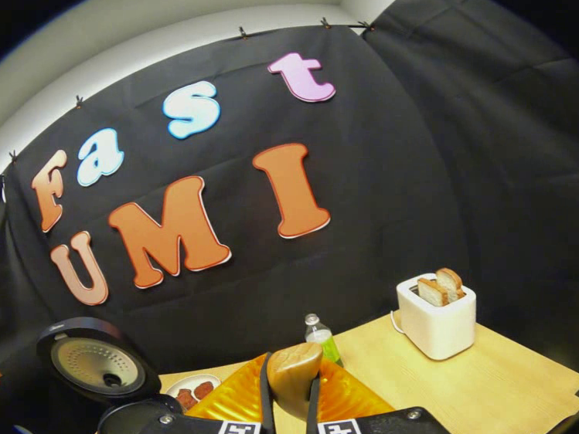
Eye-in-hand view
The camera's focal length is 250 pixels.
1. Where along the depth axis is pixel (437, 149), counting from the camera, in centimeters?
Approximately 77 centimetres
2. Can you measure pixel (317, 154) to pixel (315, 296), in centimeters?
Approximately 51 centimetres
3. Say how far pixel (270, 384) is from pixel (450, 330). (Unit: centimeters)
Approximately 44 centimetres
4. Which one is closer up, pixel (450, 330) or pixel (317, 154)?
Pixel (450, 330)
